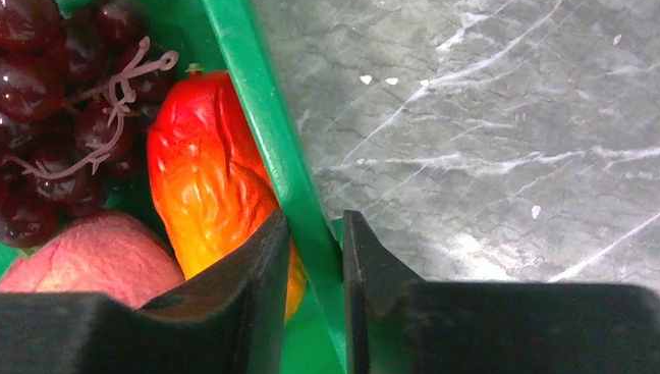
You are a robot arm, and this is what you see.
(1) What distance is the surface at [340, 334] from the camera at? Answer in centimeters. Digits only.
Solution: 14.7
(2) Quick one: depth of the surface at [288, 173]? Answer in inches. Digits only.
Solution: 5.2
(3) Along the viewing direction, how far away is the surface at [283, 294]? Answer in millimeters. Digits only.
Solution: 146
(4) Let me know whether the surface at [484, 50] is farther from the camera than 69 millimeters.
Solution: yes
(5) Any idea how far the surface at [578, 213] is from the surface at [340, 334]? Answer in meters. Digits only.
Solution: 0.118
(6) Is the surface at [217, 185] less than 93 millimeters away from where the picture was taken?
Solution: no
